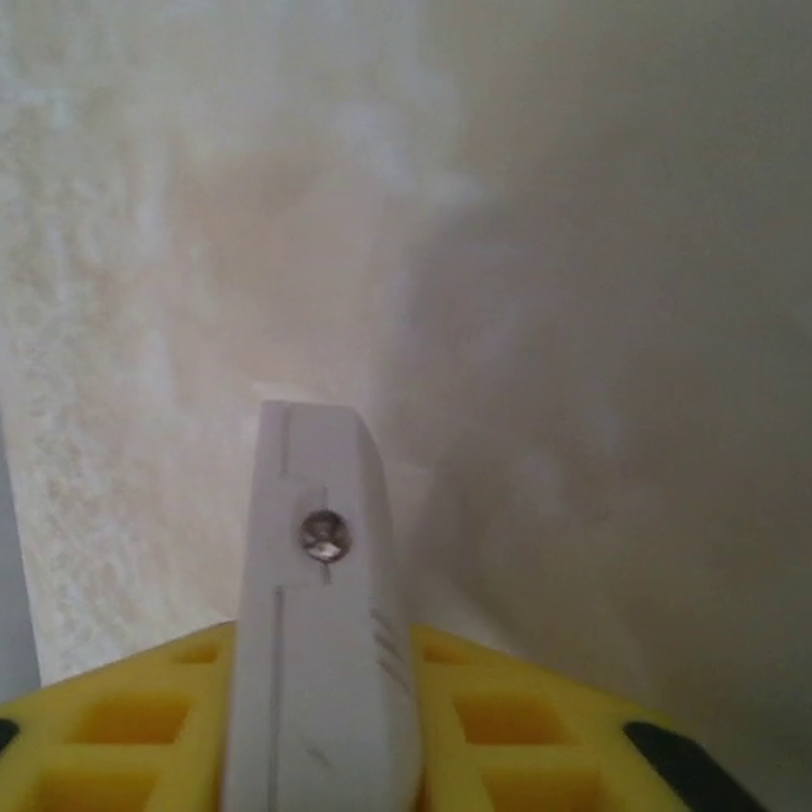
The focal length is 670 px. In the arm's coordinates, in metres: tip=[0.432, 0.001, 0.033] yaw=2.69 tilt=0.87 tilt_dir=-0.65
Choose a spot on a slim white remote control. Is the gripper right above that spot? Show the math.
Slim white remote control: at (312, 543)
Where the gripper would land: (428, 595)
Offset right in the image ≈ 0.011 m (as if seen from straight overhead; perspective puts the point's pixel left of the landing spot)
Offset up in the image ≈ 0.026 m
Image right, in the arm's axes = (cos(yaw), sin(yaw)) = (cos(2.69), sin(2.69)) = (-0.900, 0.436)
Image up, in the arm's axes = (-sin(yaw), cos(yaw)) = (-0.436, -0.900)
Move = offset right × image right + offset up × image up = 0.011 × (-0.900, 0.436) + 0.026 × (-0.436, -0.900) = (-0.021, -0.019) m
New position = tip + move = (0.432, 0.001) + (-0.021, -0.019) = (0.411, -0.018) m
Distance to move = √((-0.021)² + (-0.019)²) = 0.028 m
Lined up (within 0.02 m)? 0.028 ≥ 0.02, so no
